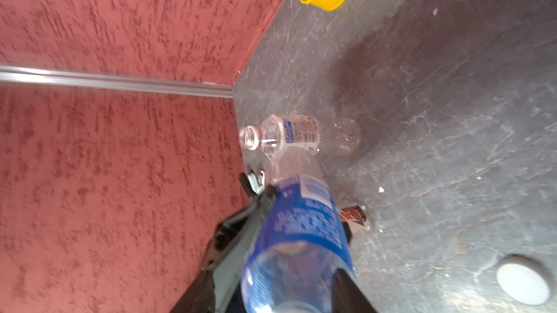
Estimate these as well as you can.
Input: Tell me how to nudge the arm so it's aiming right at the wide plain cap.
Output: Move 260 mm to the right and 128 mm down.
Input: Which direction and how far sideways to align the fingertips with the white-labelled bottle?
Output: Probably 16 mm to the right.
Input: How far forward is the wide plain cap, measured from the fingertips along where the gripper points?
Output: The wide plain cap: 93 mm.
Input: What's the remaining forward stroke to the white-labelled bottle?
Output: 226 mm forward.
